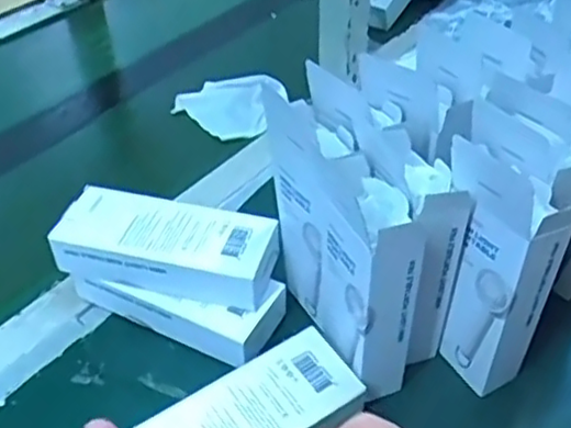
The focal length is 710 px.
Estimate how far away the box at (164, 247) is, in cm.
55.1
